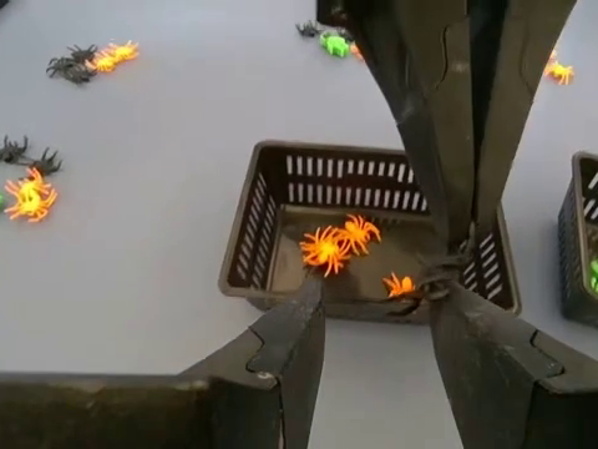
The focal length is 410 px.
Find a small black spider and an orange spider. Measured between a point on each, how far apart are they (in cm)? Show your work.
Small black spider: at (10, 150), depth ≈ 33.0 cm
Orange spider: at (327, 251), depth ≈ 27.0 cm
Offset in the image plane ≈ 27.3 cm
Depth offset = 33.0 - 27.0 = 6.0 cm
Distance = √(offset in the image plane² + depth offset²) = √(27.3² + 6.0²) = 28.0 cm
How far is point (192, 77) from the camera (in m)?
0.40
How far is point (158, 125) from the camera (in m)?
0.35
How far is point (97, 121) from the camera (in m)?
0.35
